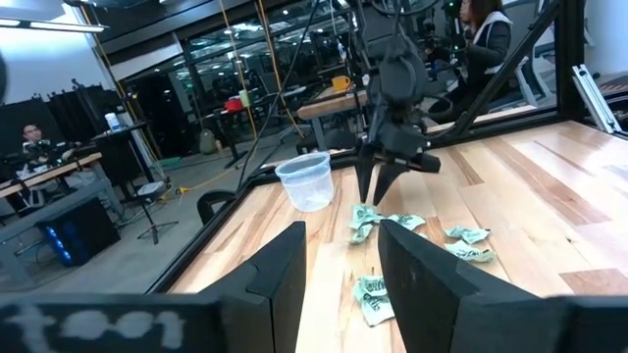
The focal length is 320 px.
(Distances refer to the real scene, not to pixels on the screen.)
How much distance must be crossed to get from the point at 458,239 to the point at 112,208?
3.900 meters

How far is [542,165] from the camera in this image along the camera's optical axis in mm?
514

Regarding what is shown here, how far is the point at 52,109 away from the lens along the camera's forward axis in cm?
332.0

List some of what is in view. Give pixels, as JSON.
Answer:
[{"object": "person", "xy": [483, 39]}]

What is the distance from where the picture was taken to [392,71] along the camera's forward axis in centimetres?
42.5

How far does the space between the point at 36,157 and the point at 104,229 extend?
0.860m

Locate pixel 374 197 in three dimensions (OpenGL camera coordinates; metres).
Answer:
(0.096, -0.029, -0.529)

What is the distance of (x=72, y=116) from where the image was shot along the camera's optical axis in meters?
3.387

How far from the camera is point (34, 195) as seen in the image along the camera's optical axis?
2.862 m

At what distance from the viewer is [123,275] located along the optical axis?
2.403m

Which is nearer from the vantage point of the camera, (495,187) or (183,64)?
(495,187)

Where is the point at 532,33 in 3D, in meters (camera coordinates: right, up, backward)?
(0.419, 0.284, -0.610)

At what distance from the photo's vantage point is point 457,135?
2.328 ft

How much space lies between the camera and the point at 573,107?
0.641m

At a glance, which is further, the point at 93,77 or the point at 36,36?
the point at 93,77

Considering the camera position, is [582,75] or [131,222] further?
[131,222]

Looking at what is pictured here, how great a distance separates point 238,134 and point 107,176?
174.7cm

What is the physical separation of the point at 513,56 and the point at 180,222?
10.285 ft
